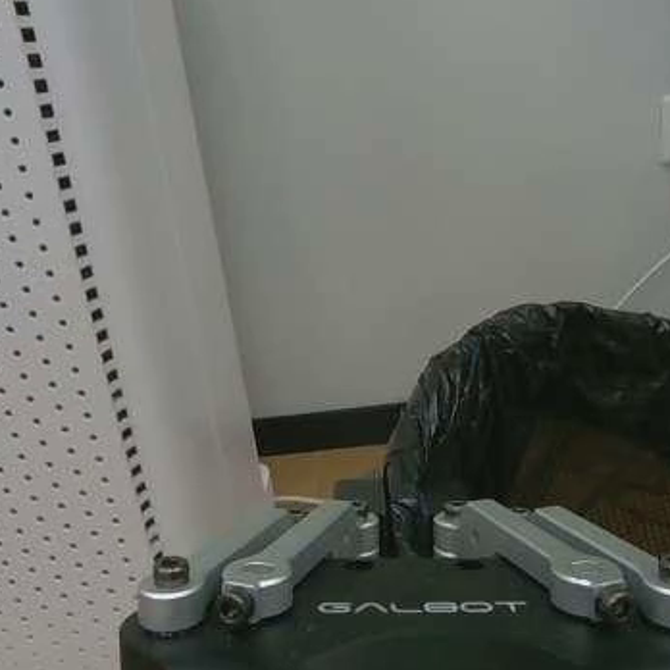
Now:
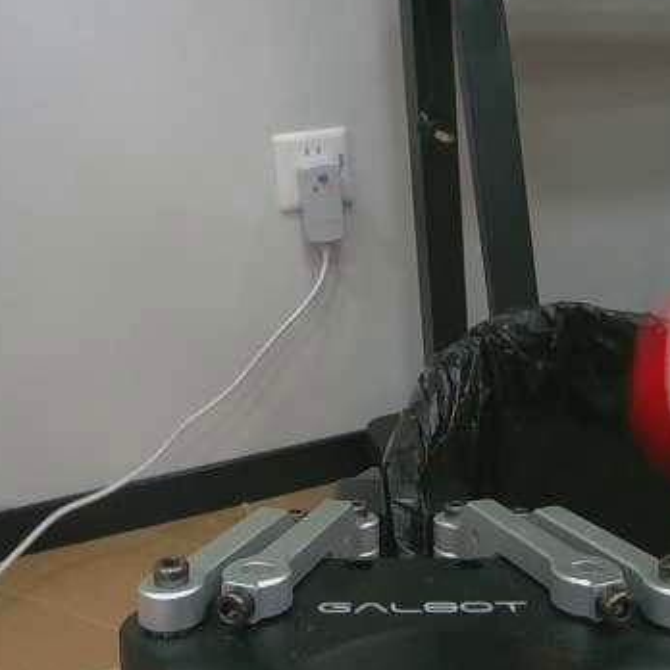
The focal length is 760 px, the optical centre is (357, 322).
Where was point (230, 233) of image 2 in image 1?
[616, 182]
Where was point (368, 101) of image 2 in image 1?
out of view
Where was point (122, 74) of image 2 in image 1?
[542, 45]
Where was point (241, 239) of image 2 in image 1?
[626, 187]
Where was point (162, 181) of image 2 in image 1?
[565, 136]
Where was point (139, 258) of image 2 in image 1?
[538, 201]
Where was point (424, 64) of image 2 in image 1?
out of view
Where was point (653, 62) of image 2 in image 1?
out of view
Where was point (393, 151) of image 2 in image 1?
out of view
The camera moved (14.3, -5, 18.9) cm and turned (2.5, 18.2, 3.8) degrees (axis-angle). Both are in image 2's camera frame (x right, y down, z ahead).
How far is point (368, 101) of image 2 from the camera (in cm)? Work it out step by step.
In image 1: out of view, so can't triangulate
Depth by eye ≈ 84.6 cm
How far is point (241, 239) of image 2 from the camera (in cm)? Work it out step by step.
In image 1: (626, 187)
Lens distortion: small
With the camera's turn undone = (626, 187) rotated by (-2.5, -18.2, -3.8) degrees = (366, 219)
Disparity in x = 366 - 241 = 125 px
Pixels from centre = 366 - 357 = 9 px
Depth = (focal length * move right - pixels from centre * move ahead) / disparity = (760 * 14.3 - 9 * 18.9) / 125 = (10868 - 170.1) / 125 = 10697.9 / 125 = 85.6 cm
